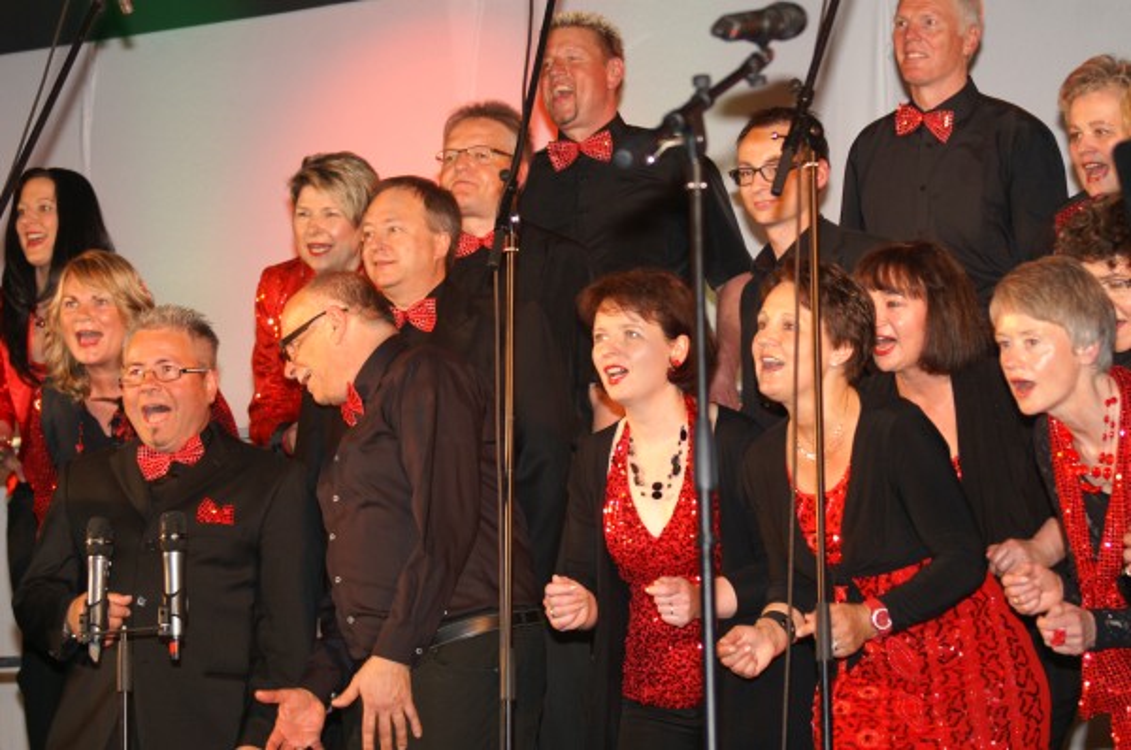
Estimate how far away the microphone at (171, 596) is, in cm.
675.0
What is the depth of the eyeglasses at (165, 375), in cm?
695.0
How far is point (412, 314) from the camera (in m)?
7.800
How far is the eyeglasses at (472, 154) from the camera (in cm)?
800.0
